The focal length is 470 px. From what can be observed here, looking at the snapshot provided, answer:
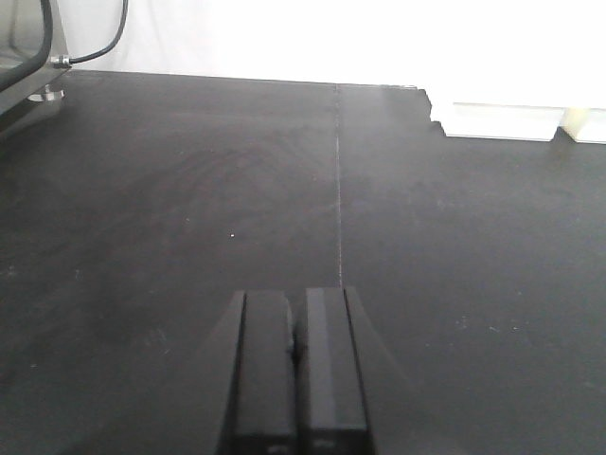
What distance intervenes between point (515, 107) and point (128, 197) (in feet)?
1.47

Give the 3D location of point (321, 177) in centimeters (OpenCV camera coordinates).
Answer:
(3.1, -3.1, 49.5)

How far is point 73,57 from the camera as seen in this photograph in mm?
778

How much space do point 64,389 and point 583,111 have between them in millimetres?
609

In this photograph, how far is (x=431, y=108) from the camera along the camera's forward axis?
0.68m

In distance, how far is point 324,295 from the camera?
4.13 inches

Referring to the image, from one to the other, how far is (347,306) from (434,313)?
253 mm

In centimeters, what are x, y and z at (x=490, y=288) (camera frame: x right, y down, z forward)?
(15.1, 6.2, 35.7)

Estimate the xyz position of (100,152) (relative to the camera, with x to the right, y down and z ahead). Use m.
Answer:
(-0.218, -0.063, 0.533)

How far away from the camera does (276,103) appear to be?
68.2 cm

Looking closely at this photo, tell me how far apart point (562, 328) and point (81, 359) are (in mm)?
320

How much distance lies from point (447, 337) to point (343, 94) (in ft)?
1.59

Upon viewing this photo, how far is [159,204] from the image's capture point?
0.44 m

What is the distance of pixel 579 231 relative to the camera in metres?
0.43

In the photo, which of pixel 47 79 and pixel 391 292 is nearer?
pixel 391 292

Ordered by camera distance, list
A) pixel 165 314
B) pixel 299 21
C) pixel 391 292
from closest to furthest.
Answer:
pixel 165 314 → pixel 391 292 → pixel 299 21

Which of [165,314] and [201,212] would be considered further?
[201,212]

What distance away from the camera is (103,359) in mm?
293

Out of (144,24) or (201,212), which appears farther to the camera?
(144,24)

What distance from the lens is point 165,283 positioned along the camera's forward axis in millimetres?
352

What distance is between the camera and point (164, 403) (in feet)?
0.24

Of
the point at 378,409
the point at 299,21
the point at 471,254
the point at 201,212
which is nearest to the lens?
the point at 378,409

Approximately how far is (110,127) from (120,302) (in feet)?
1.07
